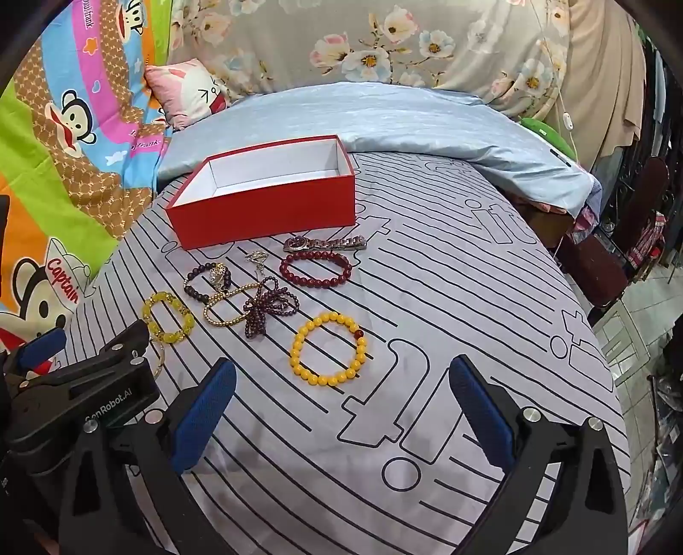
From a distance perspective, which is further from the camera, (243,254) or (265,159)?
(265,159)

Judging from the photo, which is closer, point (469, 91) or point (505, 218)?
point (505, 218)

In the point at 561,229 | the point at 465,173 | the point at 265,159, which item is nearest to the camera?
the point at 265,159

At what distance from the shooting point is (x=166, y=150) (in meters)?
0.551

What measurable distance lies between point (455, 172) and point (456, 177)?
27 millimetres

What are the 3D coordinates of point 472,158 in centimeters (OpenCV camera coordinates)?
(28.3, -28.2, 47.8)

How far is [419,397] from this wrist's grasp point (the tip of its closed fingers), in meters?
0.085

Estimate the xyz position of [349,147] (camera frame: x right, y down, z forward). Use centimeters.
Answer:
(1.3, -27.6, 46.9)

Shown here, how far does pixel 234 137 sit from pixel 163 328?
1.685ft

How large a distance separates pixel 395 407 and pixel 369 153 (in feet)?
1.544

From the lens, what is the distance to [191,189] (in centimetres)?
32.4

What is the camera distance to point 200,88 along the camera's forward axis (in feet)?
2.391

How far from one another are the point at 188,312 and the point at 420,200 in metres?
0.328

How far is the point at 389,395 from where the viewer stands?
0.179 meters

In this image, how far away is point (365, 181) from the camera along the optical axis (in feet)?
1.291

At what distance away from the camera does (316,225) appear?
1.005 ft

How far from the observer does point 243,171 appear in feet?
1.330

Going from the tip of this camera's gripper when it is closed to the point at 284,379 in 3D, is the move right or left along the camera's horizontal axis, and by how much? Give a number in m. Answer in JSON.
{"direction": "left", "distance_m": 0.046}

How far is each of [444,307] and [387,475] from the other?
152 mm

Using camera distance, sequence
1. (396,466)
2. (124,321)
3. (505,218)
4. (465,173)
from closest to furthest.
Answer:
1. (396,466)
2. (124,321)
3. (505,218)
4. (465,173)

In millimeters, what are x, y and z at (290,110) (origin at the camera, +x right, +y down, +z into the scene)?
(-165, -558, 691)

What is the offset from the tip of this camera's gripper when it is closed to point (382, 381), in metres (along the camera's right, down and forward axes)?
(0.028, 0.033, 0.059)

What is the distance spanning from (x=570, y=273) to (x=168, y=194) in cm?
117.7

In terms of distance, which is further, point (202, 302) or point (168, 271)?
point (168, 271)

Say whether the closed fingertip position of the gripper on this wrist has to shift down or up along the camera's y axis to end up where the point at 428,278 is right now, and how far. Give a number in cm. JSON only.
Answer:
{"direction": "up", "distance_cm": 4.5}

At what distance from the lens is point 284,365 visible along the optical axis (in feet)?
0.660

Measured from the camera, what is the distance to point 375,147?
0.472 meters
